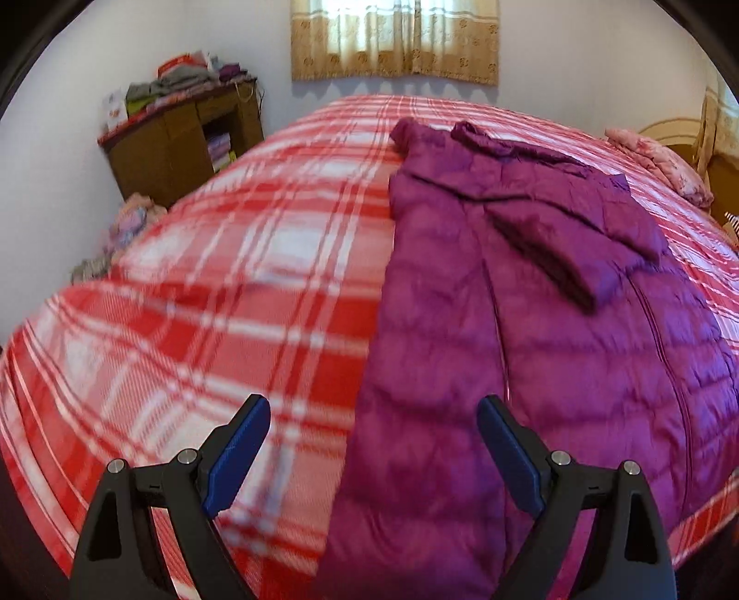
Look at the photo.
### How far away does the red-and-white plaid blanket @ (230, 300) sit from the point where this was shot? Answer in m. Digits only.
0.186

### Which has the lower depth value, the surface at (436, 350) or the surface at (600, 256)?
surface at (436, 350)

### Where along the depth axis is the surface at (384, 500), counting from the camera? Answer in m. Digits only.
0.095

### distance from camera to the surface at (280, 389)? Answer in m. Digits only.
0.148

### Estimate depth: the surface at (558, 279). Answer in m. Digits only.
0.167

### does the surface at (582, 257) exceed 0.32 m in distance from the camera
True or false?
False.

